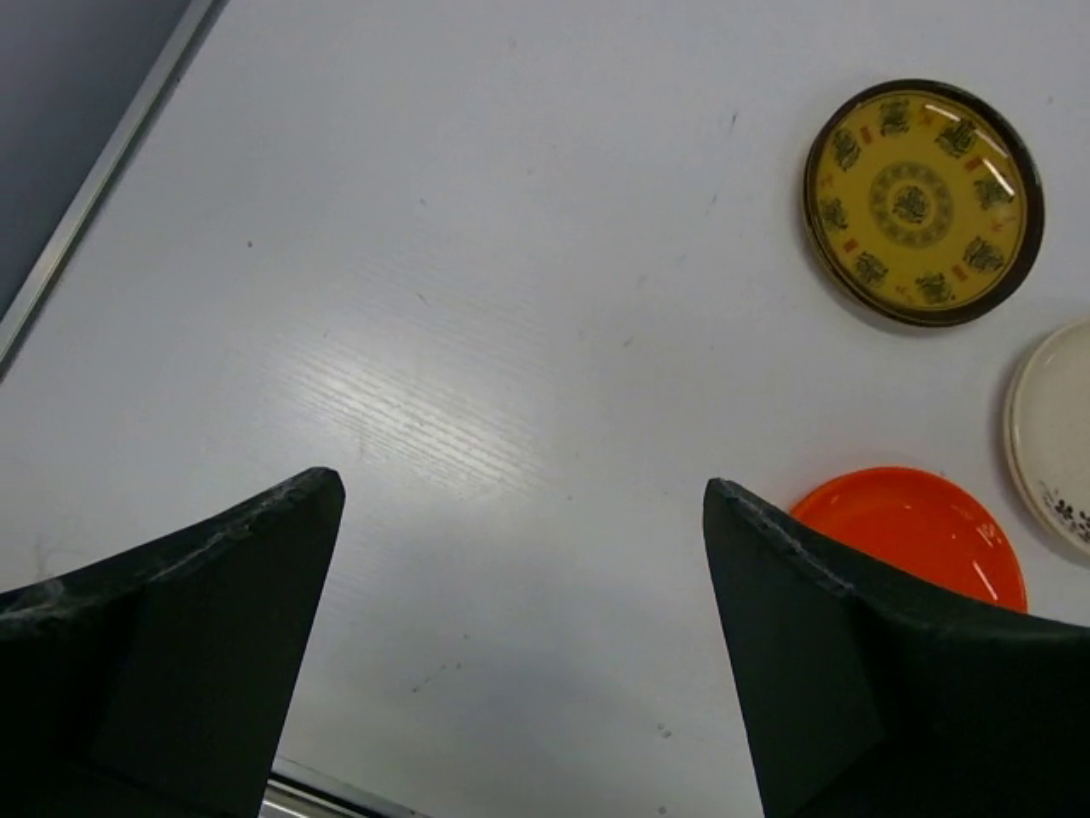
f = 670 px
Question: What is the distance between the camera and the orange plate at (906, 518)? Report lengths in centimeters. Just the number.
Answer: 37.9

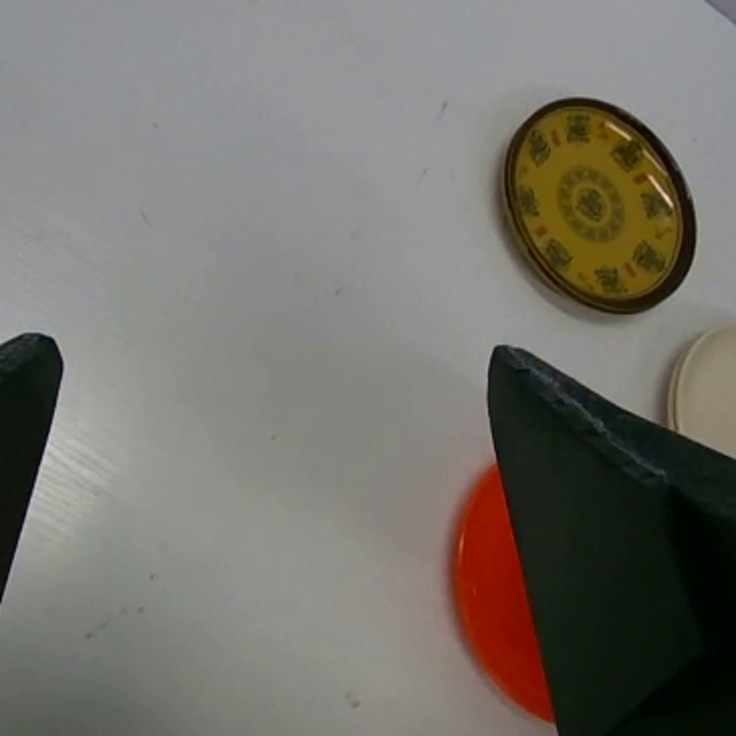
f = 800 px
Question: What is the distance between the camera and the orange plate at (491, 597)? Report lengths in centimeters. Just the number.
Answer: 42.3

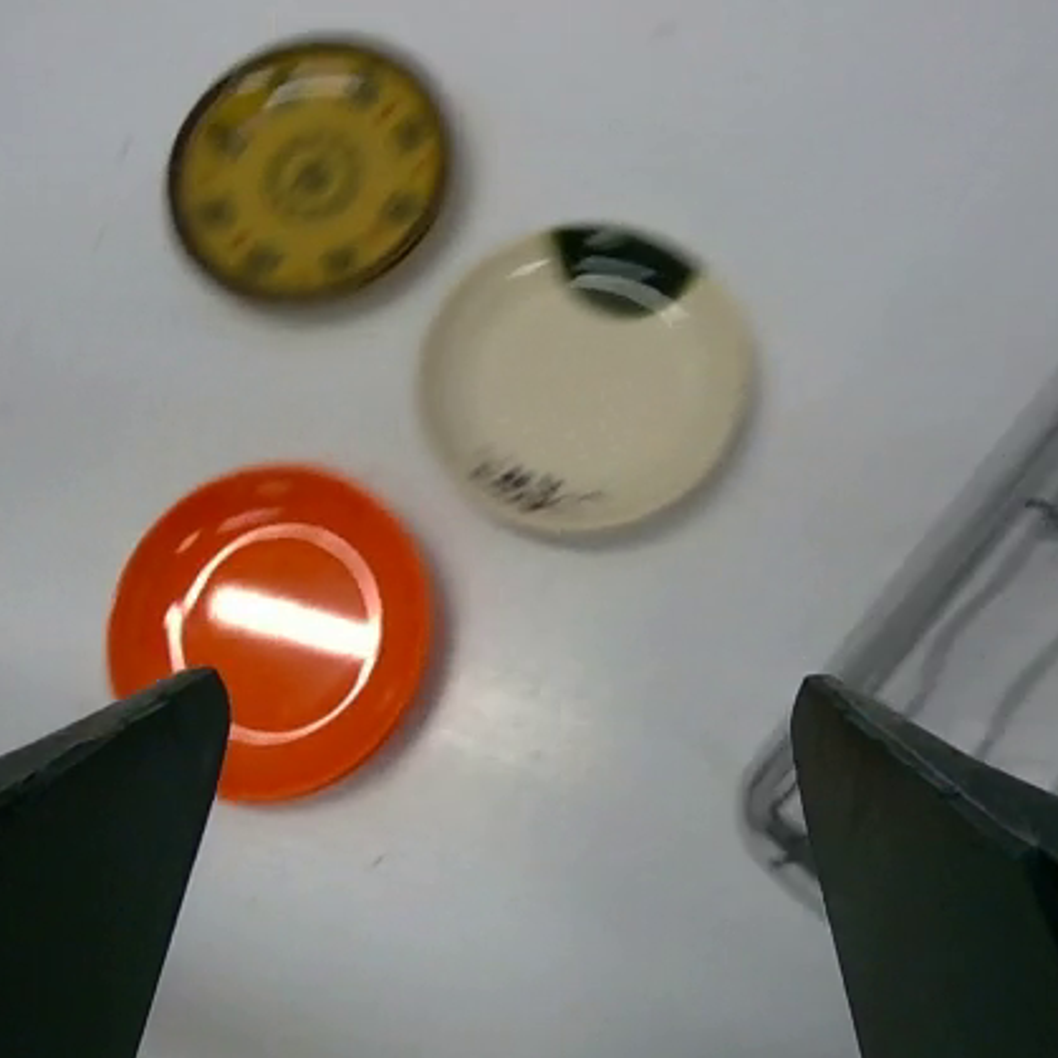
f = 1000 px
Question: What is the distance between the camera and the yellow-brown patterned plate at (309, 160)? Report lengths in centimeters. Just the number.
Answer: 52.8

